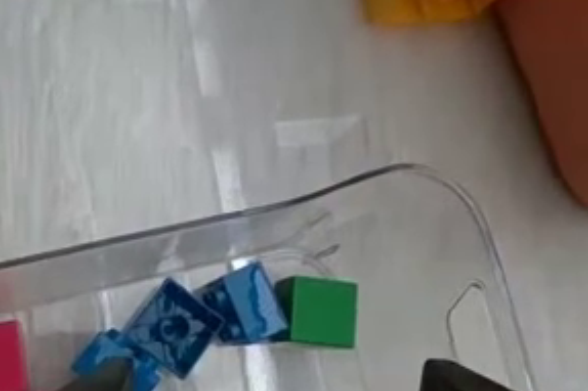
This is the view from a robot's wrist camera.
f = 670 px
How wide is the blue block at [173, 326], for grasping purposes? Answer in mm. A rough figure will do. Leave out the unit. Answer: 34
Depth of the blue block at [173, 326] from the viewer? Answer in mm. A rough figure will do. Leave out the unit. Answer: 294
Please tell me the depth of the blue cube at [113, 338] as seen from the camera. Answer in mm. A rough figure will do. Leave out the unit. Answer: 283
